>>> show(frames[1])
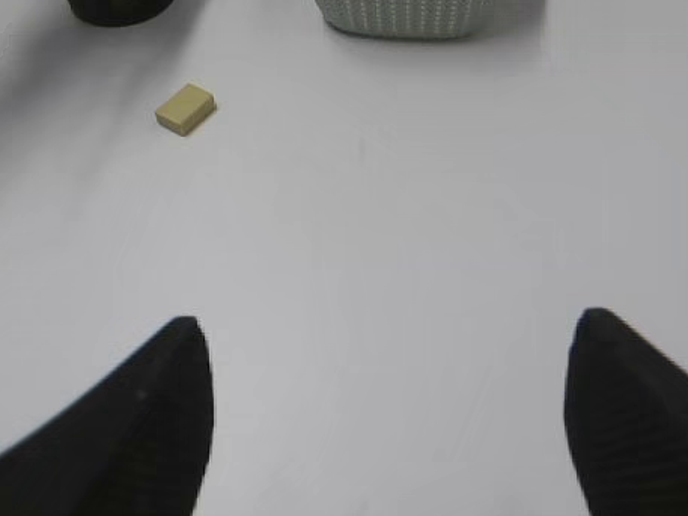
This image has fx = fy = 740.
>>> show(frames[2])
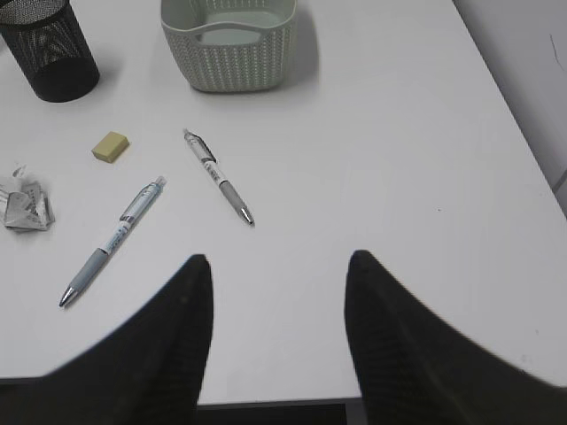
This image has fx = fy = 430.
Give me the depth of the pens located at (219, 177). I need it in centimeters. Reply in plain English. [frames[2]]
42.8 cm or so.
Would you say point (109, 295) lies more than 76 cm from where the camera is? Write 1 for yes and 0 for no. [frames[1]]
0
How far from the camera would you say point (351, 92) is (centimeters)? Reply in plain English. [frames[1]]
The depth is 48.4 cm.
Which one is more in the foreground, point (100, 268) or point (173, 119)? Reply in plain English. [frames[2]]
Point (100, 268), it seems.
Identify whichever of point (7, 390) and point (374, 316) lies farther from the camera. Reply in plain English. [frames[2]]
Farther: point (7, 390)
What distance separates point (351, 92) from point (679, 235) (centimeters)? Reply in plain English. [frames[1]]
Around 22.3 cm.
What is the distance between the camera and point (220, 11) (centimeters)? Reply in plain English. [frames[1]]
It's about 53.9 cm away.
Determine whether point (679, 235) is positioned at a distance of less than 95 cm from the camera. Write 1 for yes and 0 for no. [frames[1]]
1
